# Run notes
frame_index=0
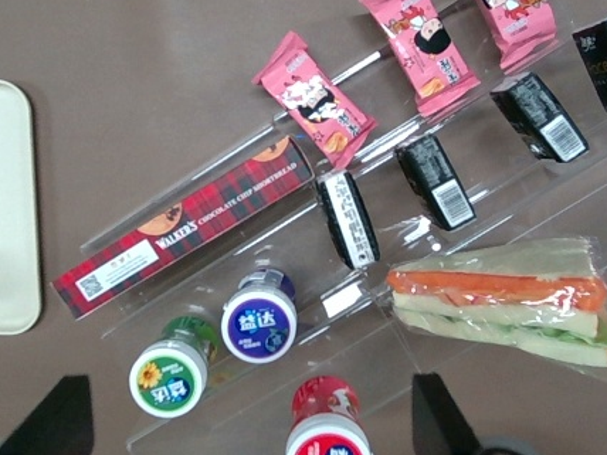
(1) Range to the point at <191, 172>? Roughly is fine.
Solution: 55 centimeters
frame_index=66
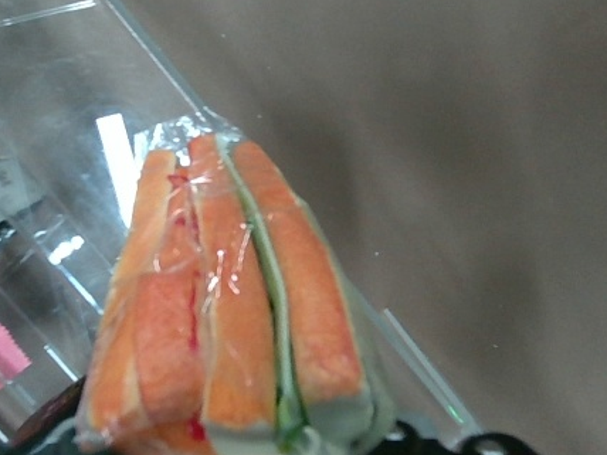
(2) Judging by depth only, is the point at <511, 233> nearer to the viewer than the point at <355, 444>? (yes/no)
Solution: no
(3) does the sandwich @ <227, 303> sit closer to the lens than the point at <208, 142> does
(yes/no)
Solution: yes
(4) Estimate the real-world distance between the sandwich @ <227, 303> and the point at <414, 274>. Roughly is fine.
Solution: 26 centimeters
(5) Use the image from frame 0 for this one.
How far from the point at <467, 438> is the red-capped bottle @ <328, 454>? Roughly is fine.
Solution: 26 centimeters
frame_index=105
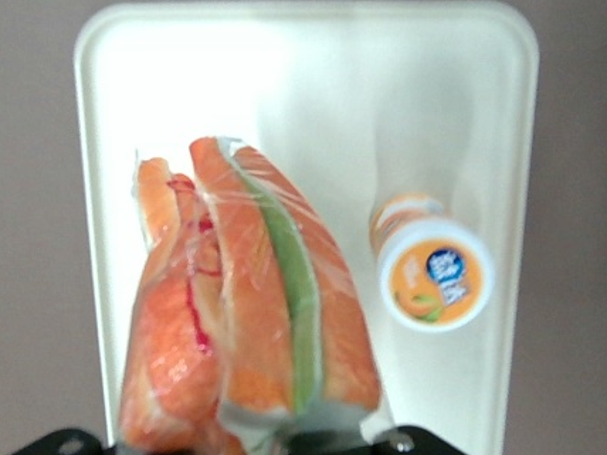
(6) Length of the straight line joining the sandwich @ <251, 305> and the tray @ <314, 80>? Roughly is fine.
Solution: 23 centimeters
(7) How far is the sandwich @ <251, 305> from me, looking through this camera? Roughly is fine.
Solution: 11 centimeters
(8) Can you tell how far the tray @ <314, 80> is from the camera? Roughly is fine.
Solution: 32 centimeters
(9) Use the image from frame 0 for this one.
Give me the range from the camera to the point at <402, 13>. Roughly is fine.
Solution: 46 centimeters
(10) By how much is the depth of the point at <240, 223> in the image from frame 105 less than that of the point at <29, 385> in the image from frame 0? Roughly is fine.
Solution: 46 centimeters
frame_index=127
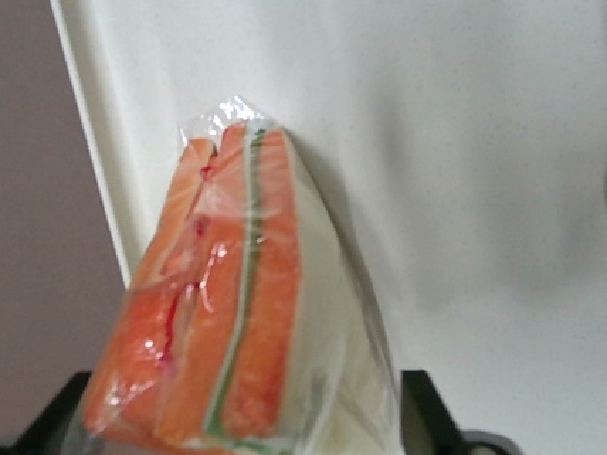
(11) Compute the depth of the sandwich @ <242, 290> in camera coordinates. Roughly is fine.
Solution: 13 centimeters
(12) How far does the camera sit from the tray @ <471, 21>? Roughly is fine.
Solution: 17 centimeters
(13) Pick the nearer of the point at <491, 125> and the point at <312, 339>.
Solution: the point at <312, 339>
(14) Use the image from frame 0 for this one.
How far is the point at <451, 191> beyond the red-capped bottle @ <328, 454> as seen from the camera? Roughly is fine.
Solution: 6 centimeters
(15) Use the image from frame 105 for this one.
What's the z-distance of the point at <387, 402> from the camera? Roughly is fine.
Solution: 37 centimeters
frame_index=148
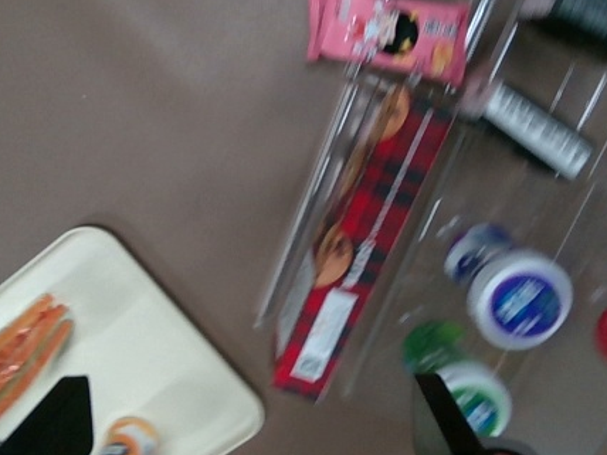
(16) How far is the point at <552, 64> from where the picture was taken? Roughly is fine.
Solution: 45 centimeters
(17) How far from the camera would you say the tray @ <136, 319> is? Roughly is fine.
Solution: 52 centimeters
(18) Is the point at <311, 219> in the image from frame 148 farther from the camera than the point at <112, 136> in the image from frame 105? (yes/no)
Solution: yes
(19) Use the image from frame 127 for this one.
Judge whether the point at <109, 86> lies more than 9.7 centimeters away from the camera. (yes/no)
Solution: yes
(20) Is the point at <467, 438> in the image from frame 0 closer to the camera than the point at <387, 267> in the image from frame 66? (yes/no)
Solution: yes
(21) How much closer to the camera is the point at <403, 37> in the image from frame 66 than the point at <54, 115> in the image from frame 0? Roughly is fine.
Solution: 22 centimeters
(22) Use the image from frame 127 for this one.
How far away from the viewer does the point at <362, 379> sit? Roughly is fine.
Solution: 19 centimeters
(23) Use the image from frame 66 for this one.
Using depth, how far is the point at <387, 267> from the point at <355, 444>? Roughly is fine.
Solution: 25 centimeters
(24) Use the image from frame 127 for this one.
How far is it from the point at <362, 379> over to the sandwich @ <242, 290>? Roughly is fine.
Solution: 8 centimeters
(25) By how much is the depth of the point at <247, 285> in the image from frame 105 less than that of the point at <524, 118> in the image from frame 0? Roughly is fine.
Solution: 29 centimeters
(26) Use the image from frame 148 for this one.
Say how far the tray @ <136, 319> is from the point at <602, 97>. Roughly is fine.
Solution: 46 centimeters
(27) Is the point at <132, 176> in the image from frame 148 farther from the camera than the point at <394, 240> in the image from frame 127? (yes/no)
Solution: yes
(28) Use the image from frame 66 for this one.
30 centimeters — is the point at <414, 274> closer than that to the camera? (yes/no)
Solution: no
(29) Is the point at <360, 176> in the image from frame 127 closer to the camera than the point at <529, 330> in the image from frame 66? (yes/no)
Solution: yes
